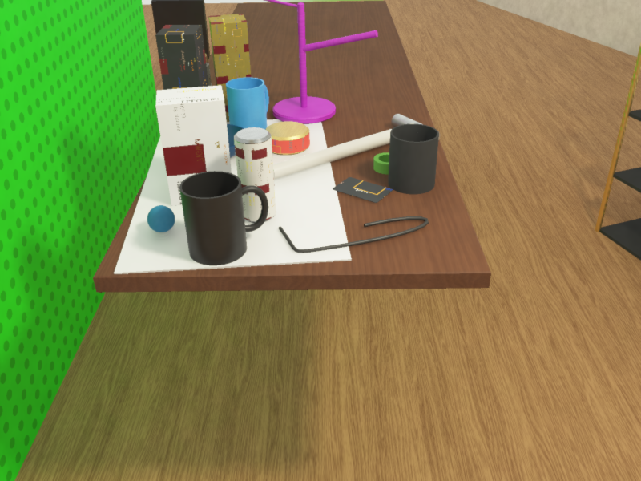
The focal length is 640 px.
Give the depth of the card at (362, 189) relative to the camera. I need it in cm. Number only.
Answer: 104.6
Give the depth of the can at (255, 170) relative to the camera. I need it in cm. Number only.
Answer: 91.1
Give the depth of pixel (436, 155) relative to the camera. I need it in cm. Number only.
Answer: 102.2
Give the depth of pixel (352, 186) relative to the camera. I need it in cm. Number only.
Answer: 105.6
